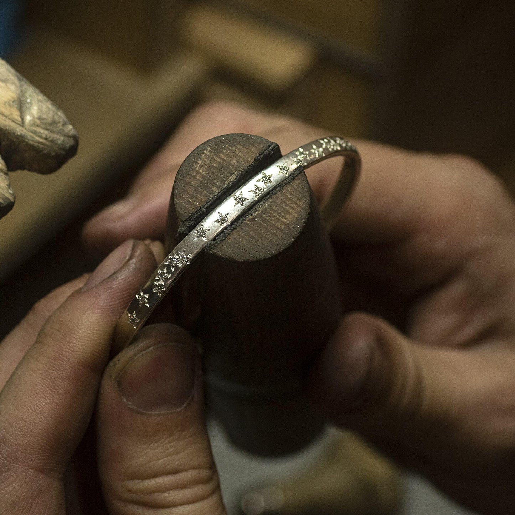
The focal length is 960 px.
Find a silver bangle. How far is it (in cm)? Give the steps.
Pixel: (233, 214)
Opposite edges: (116, 327), (348, 142)
Size in pixels = √((348 − 116)² + (327 − 142)²) = 297 px
True size ≈ 6.2 cm
Distance = focal length × true size / size in pixels = 960 × 6.2 / 297 = 20.0 cm
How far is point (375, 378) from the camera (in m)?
0.263
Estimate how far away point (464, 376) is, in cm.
28.2
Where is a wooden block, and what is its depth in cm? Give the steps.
Pixel: (256, 294)
Opposite edges: (235, 134), (276, 453)
Size in pixels = √((276 − 235)² + (453 − 134)²) = 322 px
True size ≈ 7.1 cm
Distance = focal length × true size / size in pixels = 960 × 7.1 / 322 = 21.2 cm
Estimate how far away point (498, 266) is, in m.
0.306
